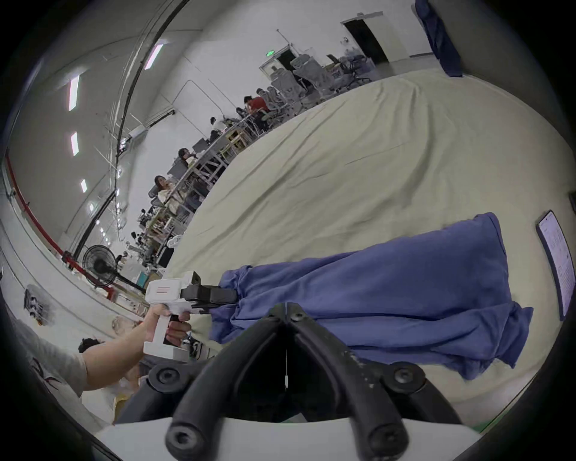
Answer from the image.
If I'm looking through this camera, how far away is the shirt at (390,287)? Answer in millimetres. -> around 133 mm
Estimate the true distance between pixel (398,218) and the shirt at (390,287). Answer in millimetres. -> around 149 mm
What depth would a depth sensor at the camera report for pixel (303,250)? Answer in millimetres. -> around 320 mm
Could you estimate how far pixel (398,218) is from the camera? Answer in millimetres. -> around 235 mm
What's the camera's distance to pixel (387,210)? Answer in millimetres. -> around 255 mm
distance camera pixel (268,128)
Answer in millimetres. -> around 4471 mm
